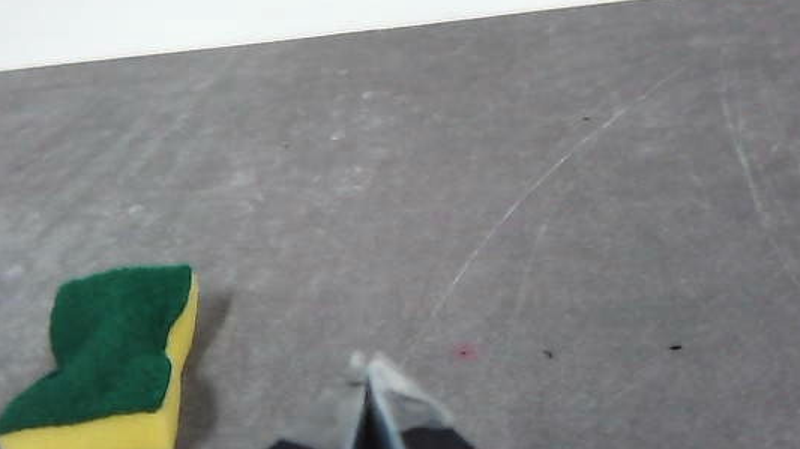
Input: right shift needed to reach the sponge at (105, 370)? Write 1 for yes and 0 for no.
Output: 0
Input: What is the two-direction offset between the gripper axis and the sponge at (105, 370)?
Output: left 4.2 in and down 3.0 in
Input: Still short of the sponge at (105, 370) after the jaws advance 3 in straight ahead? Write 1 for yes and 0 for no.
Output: 1
